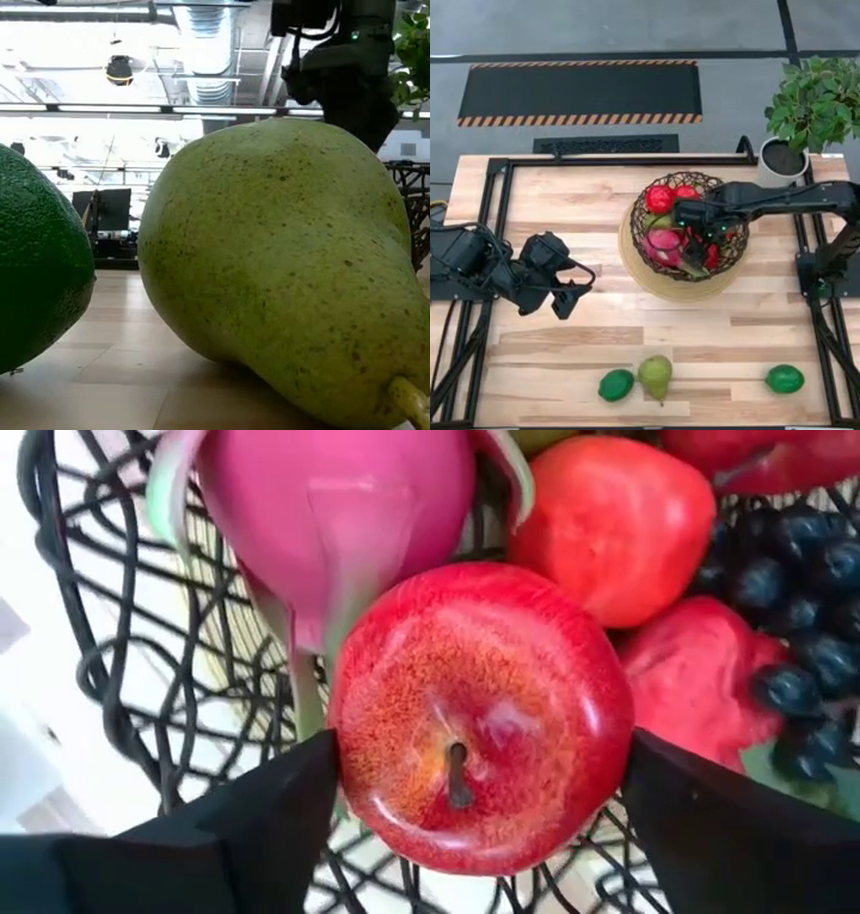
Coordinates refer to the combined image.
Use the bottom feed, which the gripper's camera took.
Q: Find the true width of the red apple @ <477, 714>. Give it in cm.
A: Around 6.8 cm, I'd say.
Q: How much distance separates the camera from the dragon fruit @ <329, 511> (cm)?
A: Roughly 11.1 cm from the viewpoint.
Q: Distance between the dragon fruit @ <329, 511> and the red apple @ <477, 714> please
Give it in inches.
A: Looks like 2.5 in.
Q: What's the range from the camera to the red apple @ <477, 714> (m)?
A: I'd say 0.093 m.
